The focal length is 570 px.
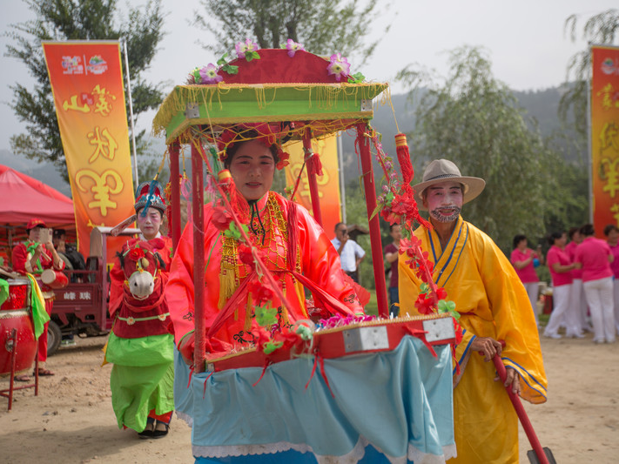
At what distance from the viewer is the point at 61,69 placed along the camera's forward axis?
31.1ft

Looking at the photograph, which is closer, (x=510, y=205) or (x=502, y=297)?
(x=502, y=297)

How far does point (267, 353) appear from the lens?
2224 mm

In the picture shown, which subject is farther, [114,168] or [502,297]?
[114,168]

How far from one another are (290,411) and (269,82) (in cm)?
148

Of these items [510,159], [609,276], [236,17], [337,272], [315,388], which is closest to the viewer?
[315,388]

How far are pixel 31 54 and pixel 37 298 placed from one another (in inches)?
523

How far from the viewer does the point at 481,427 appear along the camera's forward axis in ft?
9.94

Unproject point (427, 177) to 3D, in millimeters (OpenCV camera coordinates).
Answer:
(695, -322, 3369)

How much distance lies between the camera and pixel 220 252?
2.96m

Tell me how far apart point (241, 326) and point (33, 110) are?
16.5 meters

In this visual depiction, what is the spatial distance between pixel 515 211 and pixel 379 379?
40.2 ft

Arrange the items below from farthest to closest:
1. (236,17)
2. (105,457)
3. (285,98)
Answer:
1. (236,17)
2. (105,457)
3. (285,98)

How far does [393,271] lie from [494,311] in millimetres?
6126

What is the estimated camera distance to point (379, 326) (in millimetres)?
2028

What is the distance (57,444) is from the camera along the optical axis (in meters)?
5.00

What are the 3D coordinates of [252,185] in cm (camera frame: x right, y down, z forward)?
(-30, -24, 296)

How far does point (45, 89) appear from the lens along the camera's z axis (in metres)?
17.1

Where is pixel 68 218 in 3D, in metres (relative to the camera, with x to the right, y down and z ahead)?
(-4.89, -0.26, 11.67)

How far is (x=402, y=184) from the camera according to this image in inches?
108

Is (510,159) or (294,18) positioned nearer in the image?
(510,159)

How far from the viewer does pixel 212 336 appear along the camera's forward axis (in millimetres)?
2776

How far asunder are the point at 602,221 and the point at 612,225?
72 cm
